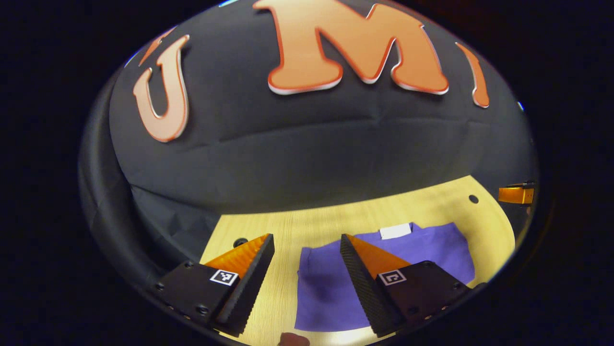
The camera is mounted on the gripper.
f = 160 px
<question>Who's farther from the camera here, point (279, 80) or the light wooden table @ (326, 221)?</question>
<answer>The light wooden table @ (326, 221)</answer>
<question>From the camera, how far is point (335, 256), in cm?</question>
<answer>30.1 centimeters</answer>
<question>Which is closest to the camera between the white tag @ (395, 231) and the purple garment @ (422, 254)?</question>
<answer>The purple garment</answer>
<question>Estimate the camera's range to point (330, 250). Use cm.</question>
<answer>31.8 centimeters</answer>
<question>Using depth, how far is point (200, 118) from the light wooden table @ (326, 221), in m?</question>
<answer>0.434 meters</answer>
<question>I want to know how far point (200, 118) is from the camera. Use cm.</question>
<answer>26.0 centimeters</answer>
